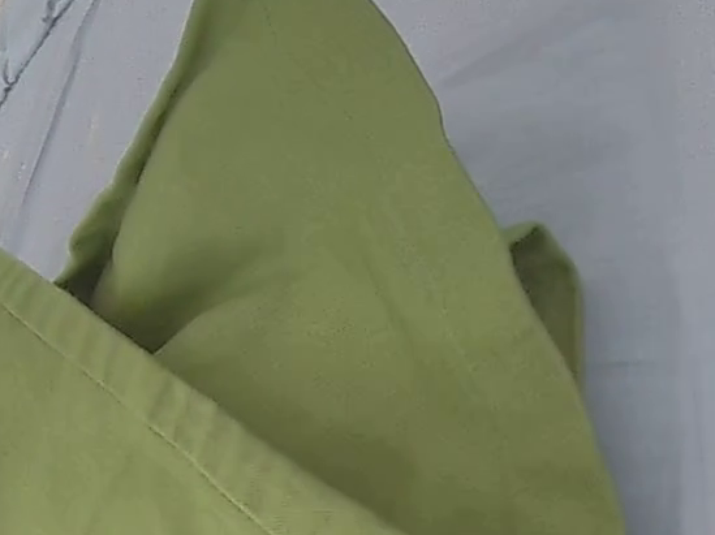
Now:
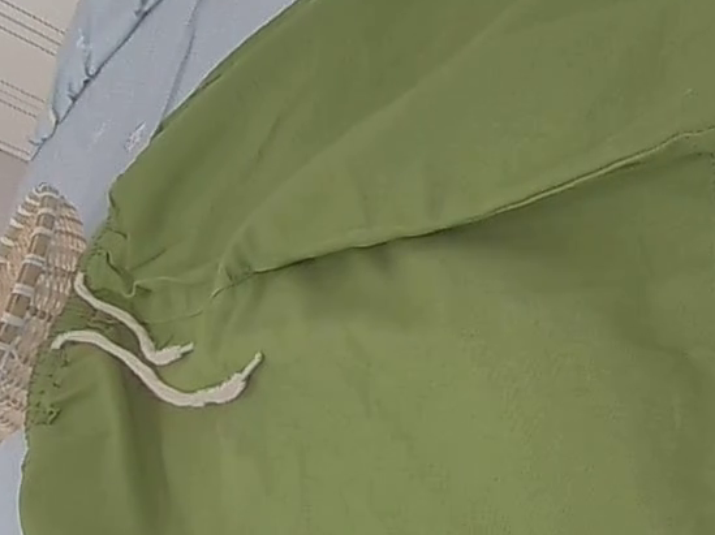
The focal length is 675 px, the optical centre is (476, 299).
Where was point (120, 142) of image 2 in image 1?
[16, 171]
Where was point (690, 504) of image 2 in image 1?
out of view
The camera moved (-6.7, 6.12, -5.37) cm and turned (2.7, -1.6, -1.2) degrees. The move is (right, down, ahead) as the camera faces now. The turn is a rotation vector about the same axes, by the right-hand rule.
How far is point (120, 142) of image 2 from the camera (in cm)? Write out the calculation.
In image 1: (16, 171)
Lens distortion: too large to triangulate
Estimated depth ≈ 70.7 cm
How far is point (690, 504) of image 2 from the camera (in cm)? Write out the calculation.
In image 1: out of view, so can't triangulate
Estimated depth ≈ 16.2 cm
